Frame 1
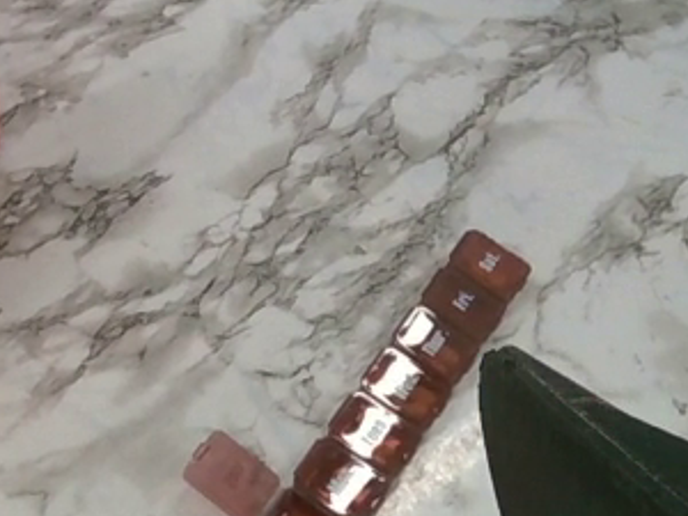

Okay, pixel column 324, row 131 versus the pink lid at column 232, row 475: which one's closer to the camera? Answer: pink lid at column 232, row 475
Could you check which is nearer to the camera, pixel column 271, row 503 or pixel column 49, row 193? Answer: pixel column 271, row 503
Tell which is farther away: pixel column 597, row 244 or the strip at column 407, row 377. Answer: pixel column 597, row 244
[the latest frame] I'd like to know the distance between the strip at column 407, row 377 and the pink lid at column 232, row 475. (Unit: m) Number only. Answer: 0.097
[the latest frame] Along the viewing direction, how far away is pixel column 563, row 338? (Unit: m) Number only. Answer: 0.487
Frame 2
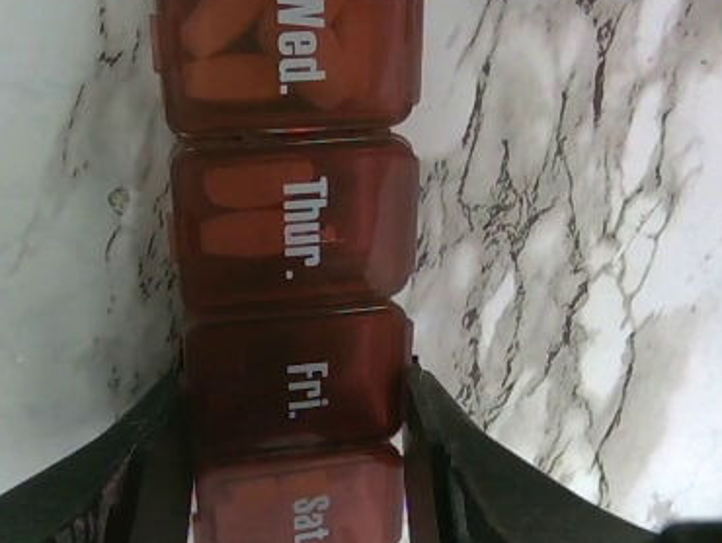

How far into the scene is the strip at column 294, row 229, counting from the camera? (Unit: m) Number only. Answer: 0.122
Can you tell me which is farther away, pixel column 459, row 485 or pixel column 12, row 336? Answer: pixel column 12, row 336
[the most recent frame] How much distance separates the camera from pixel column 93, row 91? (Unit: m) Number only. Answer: 0.127
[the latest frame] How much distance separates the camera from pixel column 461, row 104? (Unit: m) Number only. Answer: 0.152
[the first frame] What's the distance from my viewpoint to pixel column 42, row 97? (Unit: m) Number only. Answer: 0.535
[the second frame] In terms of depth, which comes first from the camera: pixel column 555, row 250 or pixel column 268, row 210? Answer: pixel column 268, row 210
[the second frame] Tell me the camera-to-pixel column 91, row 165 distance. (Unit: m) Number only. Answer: 0.131
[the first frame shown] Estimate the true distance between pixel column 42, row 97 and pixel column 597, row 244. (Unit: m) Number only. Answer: 0.339
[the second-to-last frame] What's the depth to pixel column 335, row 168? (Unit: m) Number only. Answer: 0.530
